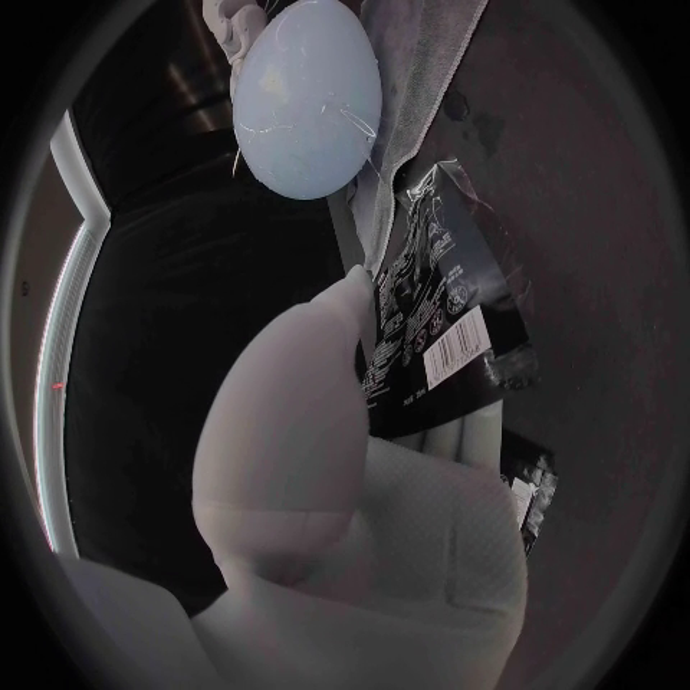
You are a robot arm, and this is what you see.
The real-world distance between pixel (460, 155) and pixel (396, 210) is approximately 9.8 centimeters.
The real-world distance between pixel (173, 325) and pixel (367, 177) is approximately 86.1 centimeters.
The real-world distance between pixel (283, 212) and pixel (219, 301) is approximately 49.0 centimeters.
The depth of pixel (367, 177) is 23.7 centimeters.
